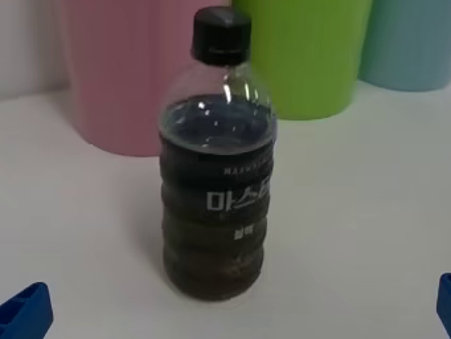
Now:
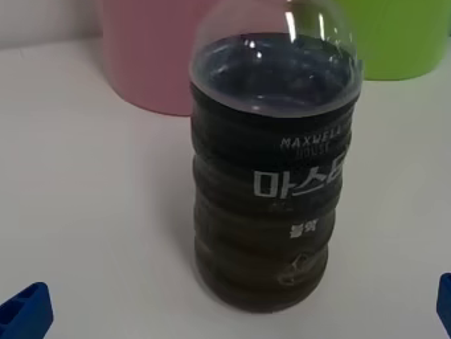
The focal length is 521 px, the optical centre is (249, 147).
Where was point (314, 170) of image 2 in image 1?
[248, 189]
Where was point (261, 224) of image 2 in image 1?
[213, 230]
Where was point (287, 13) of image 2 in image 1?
[225, 86]
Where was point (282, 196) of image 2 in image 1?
[227, 209]
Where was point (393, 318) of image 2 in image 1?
[313, 297]
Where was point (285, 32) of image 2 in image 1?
[223, 95]
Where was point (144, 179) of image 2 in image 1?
[116, 208]
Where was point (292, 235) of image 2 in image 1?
[236, 237]
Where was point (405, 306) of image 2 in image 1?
[321, 288]
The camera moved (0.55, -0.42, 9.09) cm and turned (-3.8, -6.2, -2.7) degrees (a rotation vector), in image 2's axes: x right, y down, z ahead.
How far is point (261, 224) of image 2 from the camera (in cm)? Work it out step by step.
In image 1: (213, 230)
Lens distortion: small
With the camera's turn undone = (213, 230) rotated by (3.8, 6.2, 2.7) degrees = (266, 194)
Shift in y = 194 − 224 = -30 px
Pixels from centre = 194 − 147 = 47 px
Depth = (focal length × move down − pixels from centre × move ahead) / shift = (521 × (-0.42) − 47 × 9.09) / (-30) = (-218.82 − 427.23) / (-30) = -646.05 / (-30) = 21.5 cm
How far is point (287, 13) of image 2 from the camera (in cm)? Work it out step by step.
In image 1: (225, 86)
Lens distortion: small
With the camera's turn undone = (225, 86) rotated by (3.8, 6.2, 2.7) degrees = (285, 51)
Shift in y = 51 − 13 = 38 px
Pixels from centre = 51 − 147 = -96 px
Depth = (focal length × move down − pixels from centre × move ahead) / shift = (521 × (-0.42) − (-96) × 9.09) / 38 = (-218.82 − (-872.64)) / 38 = 653.82 / 38 = 17.2 cm
